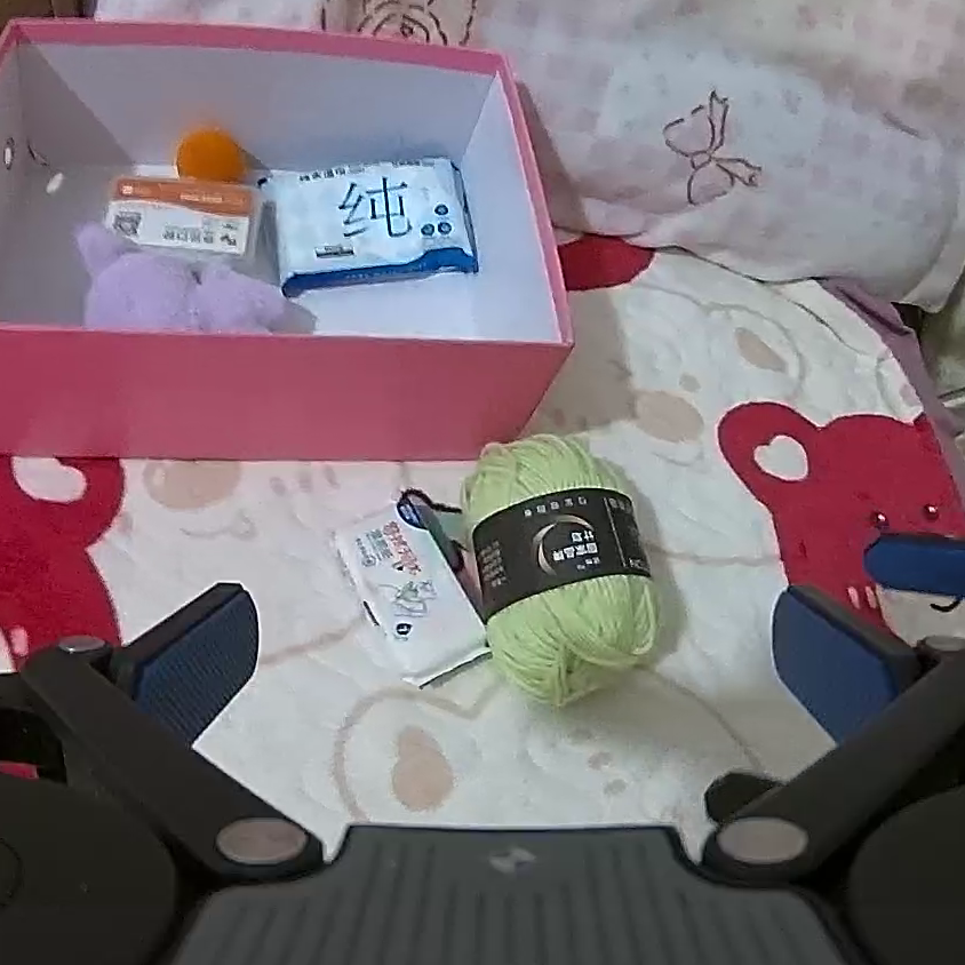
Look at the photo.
Which way must the pink box at (232,385) move to be centred horizontally in the photo, right or left?
Answer:
right
I need the green yarn ball at (565,569) at the pink box at (232,385). Do I move it left or right in the picture?
Answer:
left
Which side of the green yarn ball at (565,569) is the orange-and-white card packet at (183,222) on in the image, left or right?
Answer:
left
Relative to the photo, should the pink box at (232,385) be pushed down or up so it arrives at the blue-and-white wipes pack?
Answer:
up
